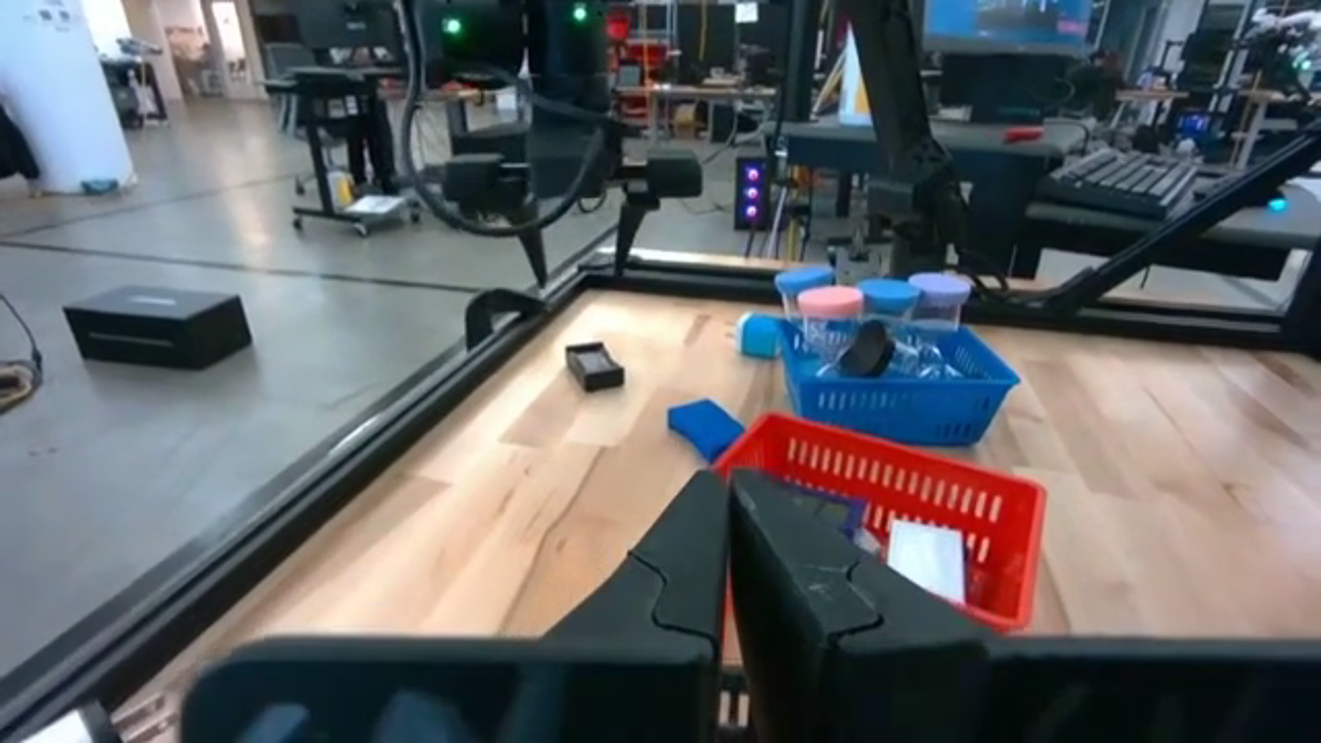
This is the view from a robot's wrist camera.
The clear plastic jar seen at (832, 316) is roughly 0.039 m across.
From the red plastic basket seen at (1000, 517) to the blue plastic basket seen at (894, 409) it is 0.125 m.
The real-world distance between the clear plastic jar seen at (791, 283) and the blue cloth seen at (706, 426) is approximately 0.121 m.
